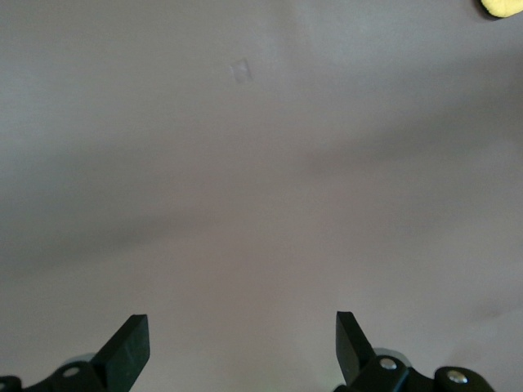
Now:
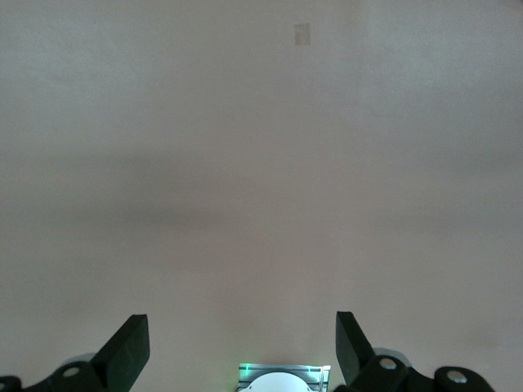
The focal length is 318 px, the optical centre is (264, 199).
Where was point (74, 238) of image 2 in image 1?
[43, 358]
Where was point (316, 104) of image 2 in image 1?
[276, 142]
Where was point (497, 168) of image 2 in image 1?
[469, 155]
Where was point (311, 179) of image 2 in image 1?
[291, 219]
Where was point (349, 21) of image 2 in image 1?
[289, 44]
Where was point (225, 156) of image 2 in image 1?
[191, 223]
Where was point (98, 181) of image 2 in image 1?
[52, 291]
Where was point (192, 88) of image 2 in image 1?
[132, 161]
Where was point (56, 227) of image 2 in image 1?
[16, 355]
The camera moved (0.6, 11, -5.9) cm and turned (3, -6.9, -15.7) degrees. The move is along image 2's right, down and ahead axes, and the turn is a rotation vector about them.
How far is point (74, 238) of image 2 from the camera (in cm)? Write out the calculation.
Match in image 1: (43, 358)
Lens distortion: small
With the camera's turn undone = (43, 358) rotated by (-3, 6.9, 15.7) degrees = (58, 308)
Disparity in y = 308 − 238 = 70 px
Pixels from centre = 308 − 199 = 109 px
Depth = (focal length × move down − pixels from centre × move ahead) ÷ disparity = (318 × 11 − 109 × (-5.9)) ÷ 70 = (3498 − (-643.1)) ÷ 70 = 4141.1 ÷ 70 = 59.2 cm
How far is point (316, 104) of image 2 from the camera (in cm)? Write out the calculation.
Match in image 1: (276, 142)
Lens distortion: small
With the camera's turn undone = (276, 142) rotated by (-3, 6.9, 15.7) degrees = (327, 169)
Disparity in y = 169 − 104 = 65 px
Pixels from centre = 169 − 199 = -30 px
Depth = (focal length × move down − pixels from centre × move ahead) ÷ disparity = (318 × 11 − (-30) × (-5.9)) ÷ 65 = (3498 − 177) ÷ 65 = 3321 ÷ 65 = 51.1 cm
